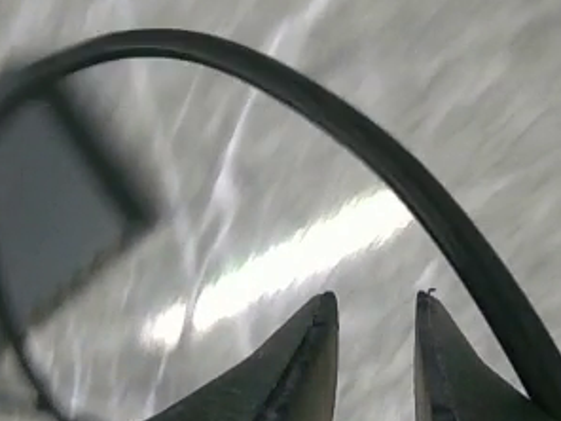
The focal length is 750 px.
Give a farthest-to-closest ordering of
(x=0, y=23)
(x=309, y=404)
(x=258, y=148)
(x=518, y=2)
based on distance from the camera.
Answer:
1. (x=0, y=23)
2. (x=258, y=148)
3. (x=518, y=2)
4. (x=309, y=404)

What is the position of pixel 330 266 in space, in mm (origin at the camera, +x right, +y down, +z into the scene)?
(23, 25, 339)

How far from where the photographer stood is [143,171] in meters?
0.375

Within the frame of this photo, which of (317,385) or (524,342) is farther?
(317,385)

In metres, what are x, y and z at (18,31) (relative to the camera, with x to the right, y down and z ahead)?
(-0.129, -0.089, 0.397)

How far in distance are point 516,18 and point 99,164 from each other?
202mm

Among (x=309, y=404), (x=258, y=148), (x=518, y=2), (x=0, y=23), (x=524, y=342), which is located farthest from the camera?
(x=0, y=23)

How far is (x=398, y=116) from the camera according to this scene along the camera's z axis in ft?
1.049

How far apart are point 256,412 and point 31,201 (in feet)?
0.997

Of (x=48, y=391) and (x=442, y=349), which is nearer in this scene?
(x=442, y=349)

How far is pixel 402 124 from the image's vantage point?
31.9 cm

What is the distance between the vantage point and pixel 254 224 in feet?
1.158

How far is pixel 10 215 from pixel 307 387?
11.49 inches

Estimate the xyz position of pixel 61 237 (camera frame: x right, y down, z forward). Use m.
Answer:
(-0.100, 0.013, 0.366)

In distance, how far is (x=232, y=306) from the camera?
0.362 meters

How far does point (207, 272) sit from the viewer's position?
365mm

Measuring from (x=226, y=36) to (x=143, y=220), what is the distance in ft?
0.312

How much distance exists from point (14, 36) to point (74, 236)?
0.367 feet

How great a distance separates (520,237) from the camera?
30.3 centimetres

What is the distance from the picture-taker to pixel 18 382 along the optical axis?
1.373 feet

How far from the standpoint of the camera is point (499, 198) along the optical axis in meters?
0.305

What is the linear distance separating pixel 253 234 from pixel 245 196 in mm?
18

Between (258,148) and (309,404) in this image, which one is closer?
(309,404)
